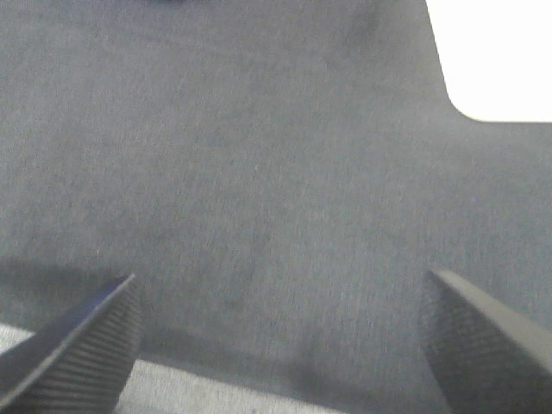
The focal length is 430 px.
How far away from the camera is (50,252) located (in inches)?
12.81

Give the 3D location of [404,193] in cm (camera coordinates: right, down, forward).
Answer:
(10.7, 0.1, 36.0)

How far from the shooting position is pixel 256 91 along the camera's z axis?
40.0 centimetres

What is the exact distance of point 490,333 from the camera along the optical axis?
0.283 feet

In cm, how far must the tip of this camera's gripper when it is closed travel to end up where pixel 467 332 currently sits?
4.9

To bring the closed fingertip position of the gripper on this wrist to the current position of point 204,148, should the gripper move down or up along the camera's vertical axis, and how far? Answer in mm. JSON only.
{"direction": "up", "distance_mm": 69}

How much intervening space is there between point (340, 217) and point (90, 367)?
27.5 cm

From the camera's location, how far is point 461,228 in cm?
34.7

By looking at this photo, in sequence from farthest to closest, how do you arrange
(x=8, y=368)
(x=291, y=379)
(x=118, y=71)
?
(x=118, y=71)
(x=291, y=379)
(x=8, y=368)

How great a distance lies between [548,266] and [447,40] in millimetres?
223

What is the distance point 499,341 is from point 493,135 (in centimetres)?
34.5

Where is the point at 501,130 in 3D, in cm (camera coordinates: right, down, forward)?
(20.0, -5.5, 38.6)

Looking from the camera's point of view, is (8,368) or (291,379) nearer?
(8,368)

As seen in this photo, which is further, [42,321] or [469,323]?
[42,321]

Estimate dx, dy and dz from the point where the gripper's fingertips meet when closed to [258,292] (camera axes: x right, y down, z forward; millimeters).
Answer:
(-14, 44, 202)

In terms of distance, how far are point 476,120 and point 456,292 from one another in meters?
0.334

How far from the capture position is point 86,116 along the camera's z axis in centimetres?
38.1

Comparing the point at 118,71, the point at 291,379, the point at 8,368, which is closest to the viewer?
the point at 8,368

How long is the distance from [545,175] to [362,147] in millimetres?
154

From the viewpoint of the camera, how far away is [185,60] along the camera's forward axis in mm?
413

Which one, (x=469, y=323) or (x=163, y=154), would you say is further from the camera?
(x=163, y=154)

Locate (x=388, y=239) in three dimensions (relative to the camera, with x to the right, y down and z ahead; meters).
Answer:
(0.089, 0.037, 0.343)

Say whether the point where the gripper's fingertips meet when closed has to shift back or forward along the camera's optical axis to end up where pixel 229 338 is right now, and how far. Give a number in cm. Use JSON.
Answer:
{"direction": "forward", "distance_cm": 18.3}

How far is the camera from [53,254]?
325 mm

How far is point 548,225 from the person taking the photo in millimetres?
349

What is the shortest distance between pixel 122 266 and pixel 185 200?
68 mm

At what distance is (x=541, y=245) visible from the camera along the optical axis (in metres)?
0.342
